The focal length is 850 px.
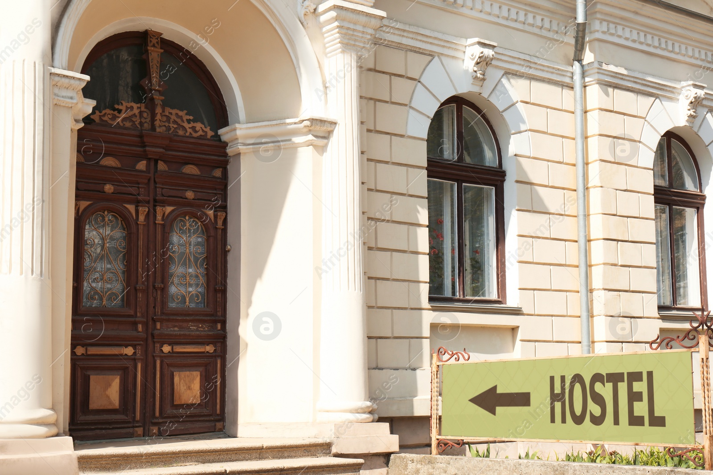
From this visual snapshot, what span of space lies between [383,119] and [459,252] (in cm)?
212

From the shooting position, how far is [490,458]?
786 cm

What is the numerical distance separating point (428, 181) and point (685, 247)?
5.01m

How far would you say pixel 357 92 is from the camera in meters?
9.49

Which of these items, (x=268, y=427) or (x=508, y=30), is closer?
(x=268, y=427)

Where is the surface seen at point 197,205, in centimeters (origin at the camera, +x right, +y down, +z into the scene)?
(-182, -37, 968)

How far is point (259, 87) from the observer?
9820 millimetres

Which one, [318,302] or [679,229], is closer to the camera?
[318,302]

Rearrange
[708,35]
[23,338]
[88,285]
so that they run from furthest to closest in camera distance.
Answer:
1. [708,35]
2. [88,285]
3. [23,338]

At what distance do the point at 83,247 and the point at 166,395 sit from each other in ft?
6.03

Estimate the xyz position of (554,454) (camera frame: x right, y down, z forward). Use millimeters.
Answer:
(2430, 2668, 10391)

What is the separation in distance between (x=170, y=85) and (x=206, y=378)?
338cm

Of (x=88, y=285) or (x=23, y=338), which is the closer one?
(x=23, y=338)

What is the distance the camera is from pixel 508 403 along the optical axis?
7.83 meters

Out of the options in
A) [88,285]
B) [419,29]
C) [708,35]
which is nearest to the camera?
[88,285]

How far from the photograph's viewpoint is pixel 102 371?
28.8 ft

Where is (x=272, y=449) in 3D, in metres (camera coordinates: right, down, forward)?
(-0.82, 2.07, 8.21)

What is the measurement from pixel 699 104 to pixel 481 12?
14.0 feet

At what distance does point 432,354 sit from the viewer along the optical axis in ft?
30.5

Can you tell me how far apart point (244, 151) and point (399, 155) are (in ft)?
6.27

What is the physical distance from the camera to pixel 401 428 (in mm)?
9781

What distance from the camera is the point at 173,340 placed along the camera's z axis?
9312 mm

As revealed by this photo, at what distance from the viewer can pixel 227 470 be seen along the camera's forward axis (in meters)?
7.50
